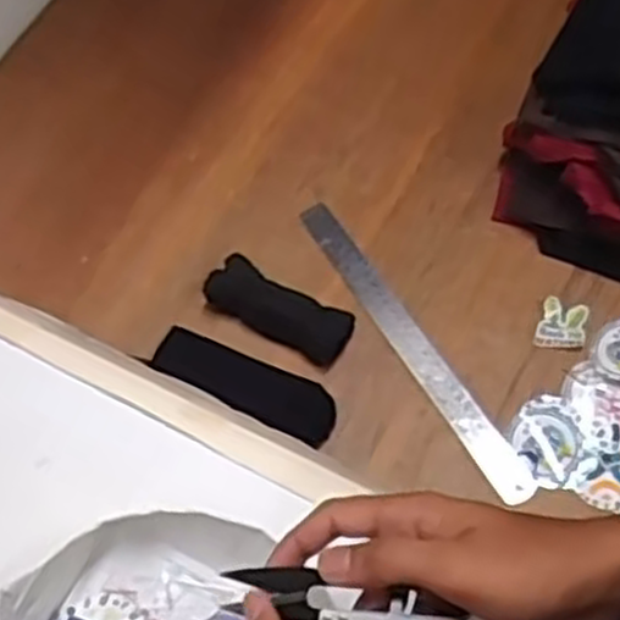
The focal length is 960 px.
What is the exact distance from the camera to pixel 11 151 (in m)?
0.95

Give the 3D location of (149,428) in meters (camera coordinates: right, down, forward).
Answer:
(-0.098, 0.074, 0.609)

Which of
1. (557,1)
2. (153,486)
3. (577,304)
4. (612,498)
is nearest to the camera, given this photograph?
(153,486)

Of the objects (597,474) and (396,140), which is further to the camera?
(396,140)

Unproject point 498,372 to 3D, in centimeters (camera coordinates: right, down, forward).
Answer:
(15.7, 5.2, 78.8)

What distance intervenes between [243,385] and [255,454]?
0.20 metres

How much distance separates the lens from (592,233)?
81.5cm

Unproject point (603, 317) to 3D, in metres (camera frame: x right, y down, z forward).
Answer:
(0.252, 0.007, 0.806)

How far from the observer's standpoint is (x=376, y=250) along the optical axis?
2.760ft

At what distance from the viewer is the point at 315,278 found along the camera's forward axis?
849 millimetres

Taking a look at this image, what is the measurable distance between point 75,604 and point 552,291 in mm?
481

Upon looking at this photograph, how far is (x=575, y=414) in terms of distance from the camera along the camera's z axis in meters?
0.77

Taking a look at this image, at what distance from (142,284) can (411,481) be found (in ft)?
0.97

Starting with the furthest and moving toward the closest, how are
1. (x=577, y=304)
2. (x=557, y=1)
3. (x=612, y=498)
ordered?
(x=557, y=1) → (x=577, y=304) → (x=612, y=498)

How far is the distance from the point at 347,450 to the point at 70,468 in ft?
0.82

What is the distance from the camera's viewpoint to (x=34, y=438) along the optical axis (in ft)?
2.01

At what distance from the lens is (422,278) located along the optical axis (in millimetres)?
829

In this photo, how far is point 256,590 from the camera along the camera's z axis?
428mm

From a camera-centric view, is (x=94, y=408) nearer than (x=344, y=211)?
Yes

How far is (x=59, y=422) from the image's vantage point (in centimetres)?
61.5

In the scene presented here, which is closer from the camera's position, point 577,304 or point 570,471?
point 570,471

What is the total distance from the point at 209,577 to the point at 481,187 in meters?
0.47

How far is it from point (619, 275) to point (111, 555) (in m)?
0.50
